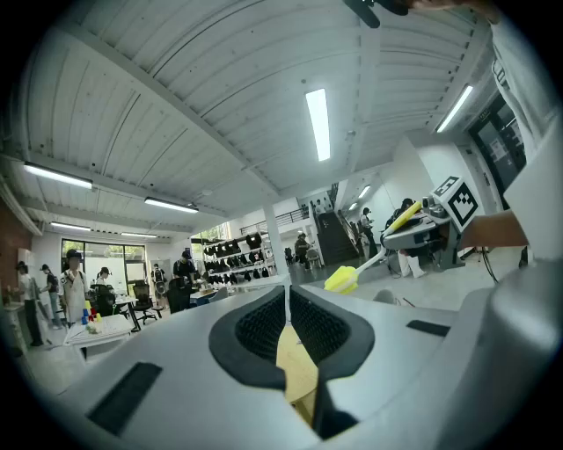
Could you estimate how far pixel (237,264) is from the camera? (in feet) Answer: 10.7 feet
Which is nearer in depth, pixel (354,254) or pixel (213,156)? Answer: pixel (213,156)
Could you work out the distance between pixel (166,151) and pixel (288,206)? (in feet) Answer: 15.6 feet
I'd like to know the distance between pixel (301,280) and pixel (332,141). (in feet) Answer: 11.6 feet
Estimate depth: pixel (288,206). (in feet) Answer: 18.9 feet
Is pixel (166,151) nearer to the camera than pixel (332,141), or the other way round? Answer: pixel (166,151)
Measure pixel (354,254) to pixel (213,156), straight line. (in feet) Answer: 18.4 feet
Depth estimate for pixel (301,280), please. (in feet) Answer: 11.9 feet
